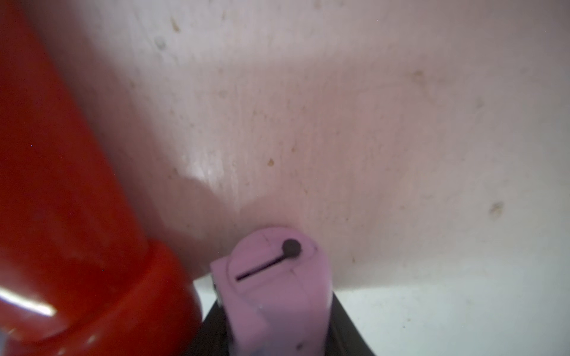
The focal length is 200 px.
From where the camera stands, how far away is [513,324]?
0.369 ft

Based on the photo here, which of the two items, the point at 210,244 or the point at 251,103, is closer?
the point at 251,103

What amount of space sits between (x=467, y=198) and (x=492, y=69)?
4.3 centimetres

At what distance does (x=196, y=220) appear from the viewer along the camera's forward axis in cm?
7.9

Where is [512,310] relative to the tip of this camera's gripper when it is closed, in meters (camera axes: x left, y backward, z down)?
(-0.126, -0.012, 0.015)

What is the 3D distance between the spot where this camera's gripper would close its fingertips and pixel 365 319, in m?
0.054

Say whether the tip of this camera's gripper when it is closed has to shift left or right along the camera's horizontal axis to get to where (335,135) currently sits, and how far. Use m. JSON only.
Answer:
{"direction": "right", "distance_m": 0.019}

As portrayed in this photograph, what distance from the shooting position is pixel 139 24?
0.052 metres

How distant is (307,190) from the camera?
75 mm

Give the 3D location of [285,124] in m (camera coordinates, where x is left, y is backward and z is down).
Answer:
(-0.003, -0.064, -0.016)

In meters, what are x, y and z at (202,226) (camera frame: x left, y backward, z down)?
(0.030, -0.081, 0.018)

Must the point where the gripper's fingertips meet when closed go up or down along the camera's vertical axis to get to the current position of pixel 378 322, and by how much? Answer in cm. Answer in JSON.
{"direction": "down", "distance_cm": 2.4}

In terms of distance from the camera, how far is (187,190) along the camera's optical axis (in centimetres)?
7.3

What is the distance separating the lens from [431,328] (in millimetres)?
113

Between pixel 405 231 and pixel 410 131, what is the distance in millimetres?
41

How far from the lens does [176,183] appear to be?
0.236 feet

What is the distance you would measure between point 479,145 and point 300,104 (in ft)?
0.210

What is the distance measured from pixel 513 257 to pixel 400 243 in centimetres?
5.5

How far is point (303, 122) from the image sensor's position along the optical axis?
2.51 inches

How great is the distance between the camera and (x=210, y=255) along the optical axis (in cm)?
8.8

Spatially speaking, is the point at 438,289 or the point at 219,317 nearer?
the point at 219,317

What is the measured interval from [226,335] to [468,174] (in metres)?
0.099

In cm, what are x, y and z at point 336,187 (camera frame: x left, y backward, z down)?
(-2.2, -7.4, 0.3)

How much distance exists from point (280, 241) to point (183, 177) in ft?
0.134

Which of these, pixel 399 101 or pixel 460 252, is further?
pixel 460 252
